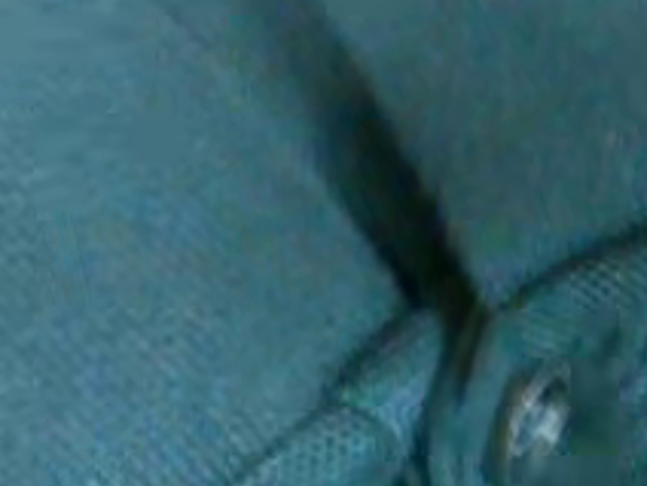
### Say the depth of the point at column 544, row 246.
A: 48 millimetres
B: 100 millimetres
B

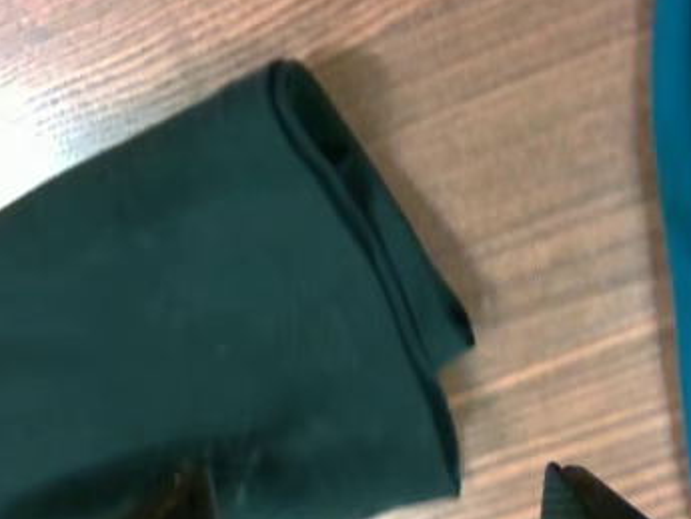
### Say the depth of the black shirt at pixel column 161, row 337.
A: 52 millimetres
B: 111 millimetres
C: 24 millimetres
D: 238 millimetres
D

